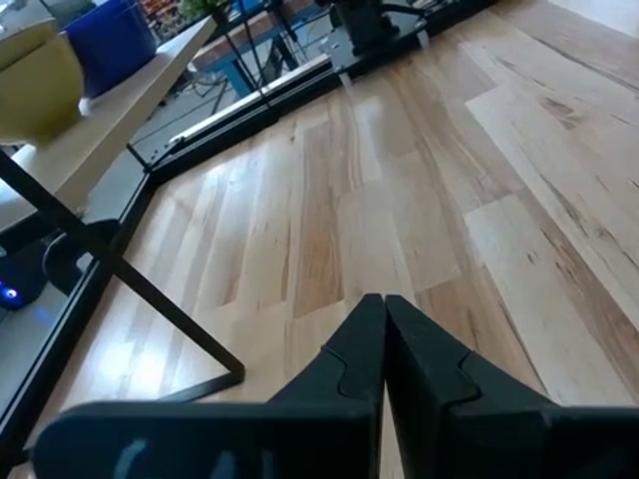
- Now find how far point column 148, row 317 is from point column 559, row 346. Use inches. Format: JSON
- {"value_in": 12.8}
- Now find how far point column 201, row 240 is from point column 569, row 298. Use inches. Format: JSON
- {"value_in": 13.4}
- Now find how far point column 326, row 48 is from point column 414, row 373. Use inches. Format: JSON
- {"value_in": 24.3}
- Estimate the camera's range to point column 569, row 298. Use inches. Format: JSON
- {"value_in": 7.8}
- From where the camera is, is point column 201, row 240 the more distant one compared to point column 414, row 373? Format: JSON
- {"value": true}
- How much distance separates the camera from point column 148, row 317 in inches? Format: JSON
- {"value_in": 15.1}
